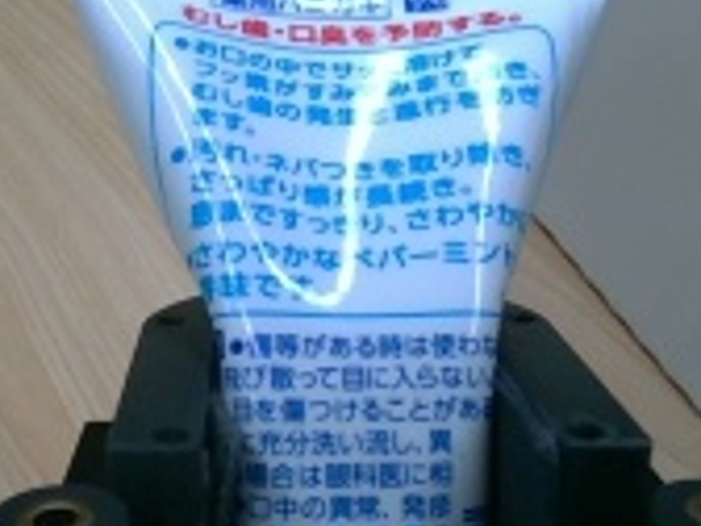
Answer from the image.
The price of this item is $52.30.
what is distance of point (198, 402) to the camera
Tell me briefly.
I'd say 3.0 inches.
As seen in the photo, which lies farther from the camera: point (143, 302) or point (627, 494)? Tell me briefly.
Point (143, 302) is the more distant one.
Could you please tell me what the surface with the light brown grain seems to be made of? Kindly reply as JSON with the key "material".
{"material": "wood"}
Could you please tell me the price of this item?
$52.30
The white toothpaste tube located at (352, 156) is how far from the camera? Tell me briefly.
It's roughly 3.4 inches from the lens.
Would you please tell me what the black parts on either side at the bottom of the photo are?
The gripper's fingers
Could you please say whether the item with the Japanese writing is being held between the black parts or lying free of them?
It is being held between the black parts.
